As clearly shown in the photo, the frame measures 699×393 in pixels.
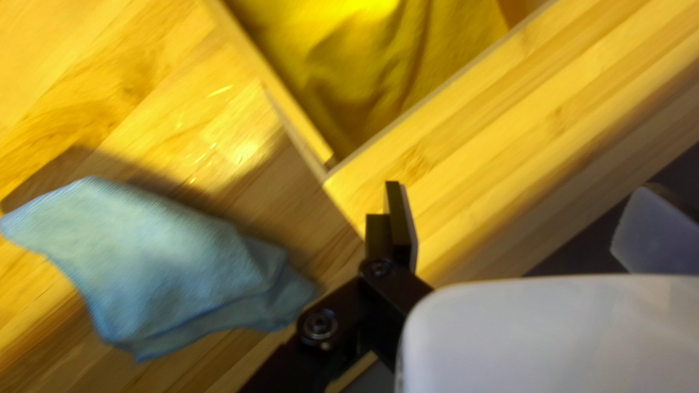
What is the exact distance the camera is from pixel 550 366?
0.06 metres

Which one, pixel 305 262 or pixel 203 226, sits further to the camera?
pixel 305 262

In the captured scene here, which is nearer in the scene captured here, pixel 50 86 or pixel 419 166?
pixel 419 166

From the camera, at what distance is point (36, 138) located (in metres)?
0.28

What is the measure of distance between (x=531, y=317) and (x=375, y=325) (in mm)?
42

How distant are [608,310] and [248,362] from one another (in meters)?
0.51

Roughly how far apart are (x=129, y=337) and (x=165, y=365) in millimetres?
104

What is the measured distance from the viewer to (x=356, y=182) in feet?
0.74

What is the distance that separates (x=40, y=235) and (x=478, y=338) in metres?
0.37

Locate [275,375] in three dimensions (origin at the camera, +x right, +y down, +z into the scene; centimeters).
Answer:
(-1.6, 3.8, 8.4)

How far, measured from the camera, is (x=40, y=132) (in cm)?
28.4

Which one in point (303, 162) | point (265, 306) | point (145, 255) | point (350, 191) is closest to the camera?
point (350, 191)

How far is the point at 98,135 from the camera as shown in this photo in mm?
300

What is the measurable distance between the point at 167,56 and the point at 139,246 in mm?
157

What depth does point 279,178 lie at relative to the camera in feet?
1.26

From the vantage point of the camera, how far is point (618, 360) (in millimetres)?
61

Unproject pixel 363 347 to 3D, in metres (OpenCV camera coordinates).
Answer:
(0.004, 0.038, 0.102)

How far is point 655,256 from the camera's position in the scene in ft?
0.41

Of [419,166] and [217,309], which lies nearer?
[419,166]

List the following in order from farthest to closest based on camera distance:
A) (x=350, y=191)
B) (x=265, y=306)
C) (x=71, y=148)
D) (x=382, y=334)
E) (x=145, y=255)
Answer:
(x=265, y=306)
(x=145, y=255)
(x=71, y=148)
(x=350, y=191)
(x=382, y=334)

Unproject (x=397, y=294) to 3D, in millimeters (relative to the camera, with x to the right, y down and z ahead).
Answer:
(12, 23, 94)

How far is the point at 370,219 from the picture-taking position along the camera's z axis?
0.13 meters
